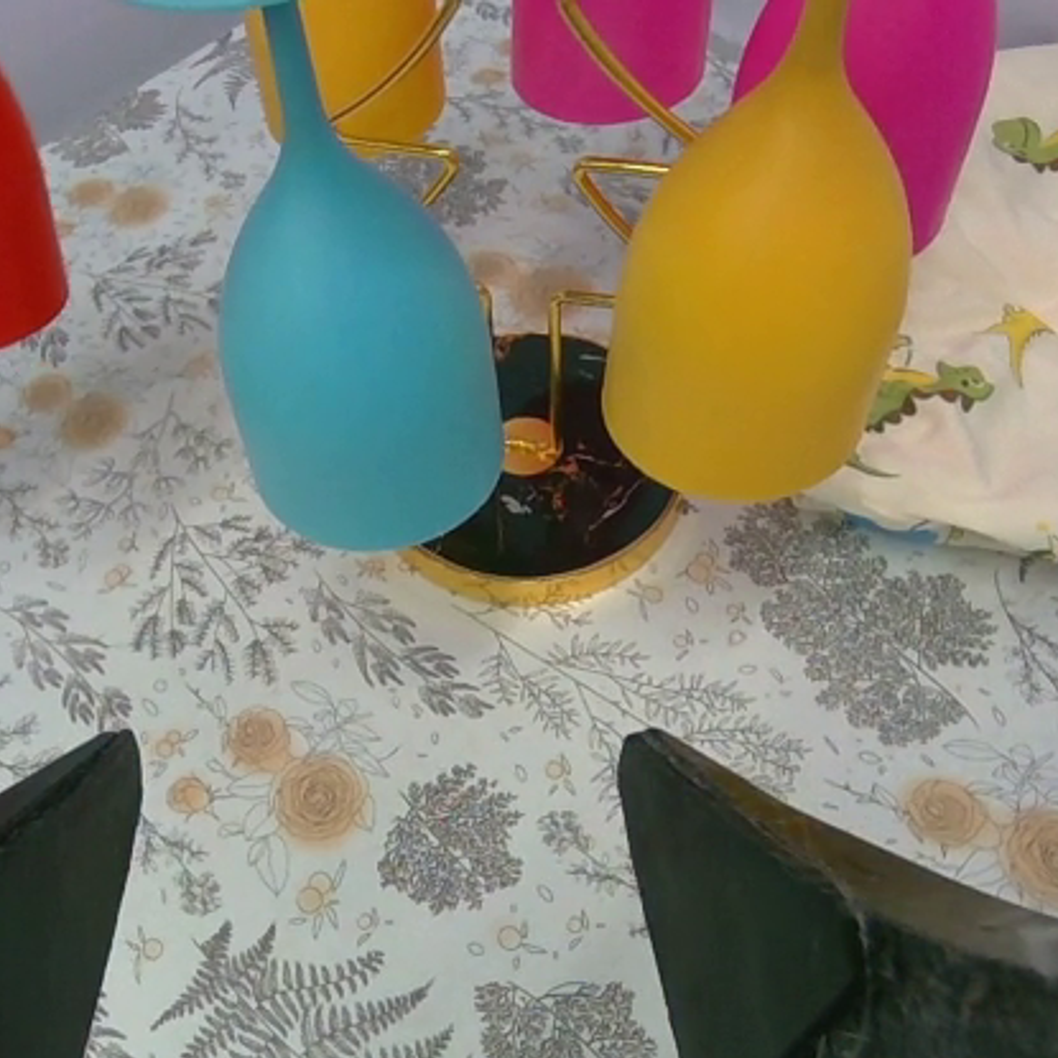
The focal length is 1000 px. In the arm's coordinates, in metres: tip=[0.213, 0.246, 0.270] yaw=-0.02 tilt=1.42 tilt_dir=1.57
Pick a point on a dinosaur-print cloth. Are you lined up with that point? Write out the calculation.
Dinosaur-print cloth: at (1031, 406)
Going straight down, the gripper lands at: (483, 1032)
Error right in the picture ≈ 0.248 m
Error up in the picture ≈ 0.238 m
Picture right, in the arm's axes = (cos(yaw), sin(yaw)) = (cos(-0.02), sin(-0.02)) = (1.000, -0.020)
Picture up, in the arm's axes = (-sin(yaw), cos(yaw)) = (0.020, 1.000)
Move = error right · picture right + error up · picture up = 0.248 · (1.000, -0.020) + 0.238 · (0.020, 1.000) = (0.253, 0.233) m
Goal = tip + move = (0.213, 0.246) + (0.253, 0.233) = (0.466, 0.479) m
Distance to move = √(0.253² + 0.233²) = 0.344 m
Lined up (within 0.02 m)? 0.344 ≥ 0.02, so no
